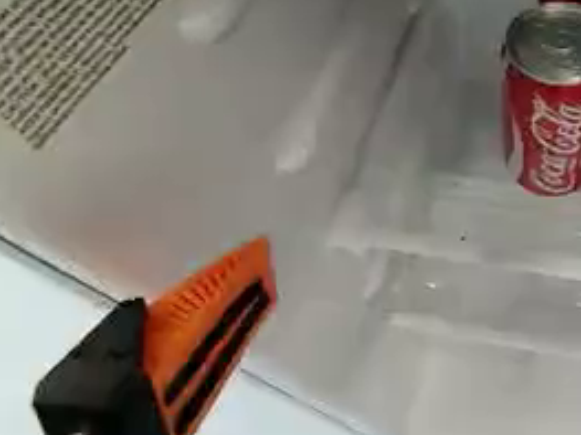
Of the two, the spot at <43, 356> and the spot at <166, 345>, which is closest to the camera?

the spot at <166, 345>

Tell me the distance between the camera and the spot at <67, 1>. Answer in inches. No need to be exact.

6 in

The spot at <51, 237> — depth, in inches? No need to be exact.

7 in

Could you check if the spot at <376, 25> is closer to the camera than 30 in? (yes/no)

yes

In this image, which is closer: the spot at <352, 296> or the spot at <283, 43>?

the spot at <283, 43>

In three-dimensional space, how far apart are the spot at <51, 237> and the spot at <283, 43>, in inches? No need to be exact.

5 in

